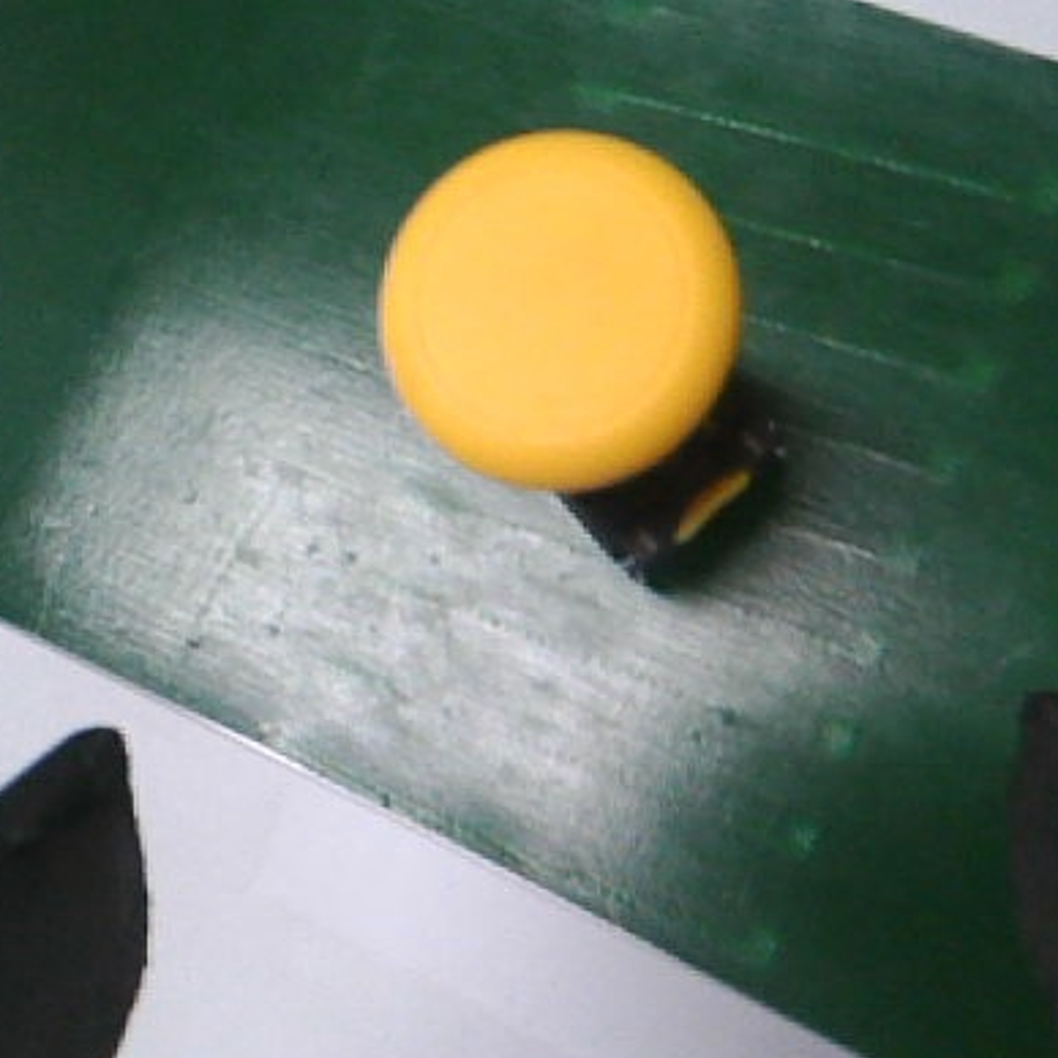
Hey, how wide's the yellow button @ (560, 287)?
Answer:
38mm.
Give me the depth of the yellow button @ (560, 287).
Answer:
138mm.
